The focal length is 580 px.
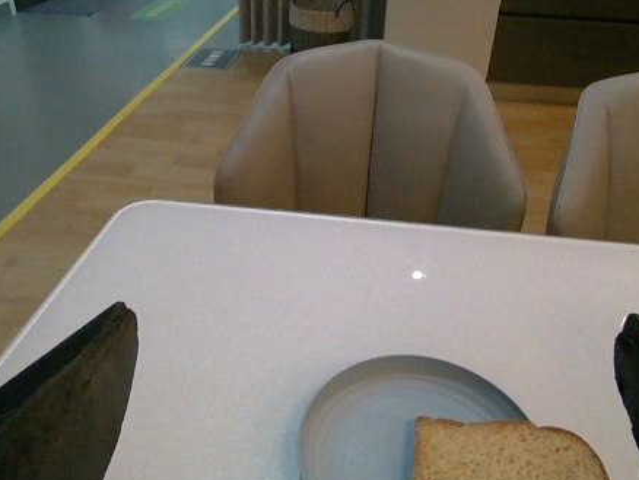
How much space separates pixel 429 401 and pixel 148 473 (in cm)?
24.6

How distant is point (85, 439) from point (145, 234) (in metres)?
0.725

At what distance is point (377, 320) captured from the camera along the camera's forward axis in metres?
0.639

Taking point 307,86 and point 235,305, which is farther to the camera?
point 307,86

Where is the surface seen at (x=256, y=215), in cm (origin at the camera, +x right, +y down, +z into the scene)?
(-9.1, -3.6, 83.7)

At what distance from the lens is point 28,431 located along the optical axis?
71 mm

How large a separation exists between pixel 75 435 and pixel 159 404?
0.484m

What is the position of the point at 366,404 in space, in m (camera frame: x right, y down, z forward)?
(0.042, 0.146, 0.527)

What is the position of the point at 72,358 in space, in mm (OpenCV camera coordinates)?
(-35, 16, 82)

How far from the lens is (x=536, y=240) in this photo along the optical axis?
0.793 meters

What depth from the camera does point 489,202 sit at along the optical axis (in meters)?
0.865

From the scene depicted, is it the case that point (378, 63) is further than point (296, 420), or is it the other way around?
point (378, 63)

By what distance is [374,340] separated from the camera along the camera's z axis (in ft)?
2.001

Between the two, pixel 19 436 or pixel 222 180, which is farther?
pixel 222 180

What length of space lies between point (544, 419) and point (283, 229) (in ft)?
1.365

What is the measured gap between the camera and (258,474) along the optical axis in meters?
0.475

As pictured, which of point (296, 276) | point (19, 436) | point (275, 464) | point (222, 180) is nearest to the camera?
point (19, 436)

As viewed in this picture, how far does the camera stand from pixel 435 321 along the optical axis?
0.637 meters

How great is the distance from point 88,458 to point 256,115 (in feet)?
2.761

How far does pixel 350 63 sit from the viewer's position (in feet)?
2.957

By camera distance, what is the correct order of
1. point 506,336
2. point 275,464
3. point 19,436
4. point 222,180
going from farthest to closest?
point 222,180 → point 506,336 → point 275,464 → point 19,436

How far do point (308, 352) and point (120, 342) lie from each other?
1.678ft

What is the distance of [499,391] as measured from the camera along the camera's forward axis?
50.9 centimetres
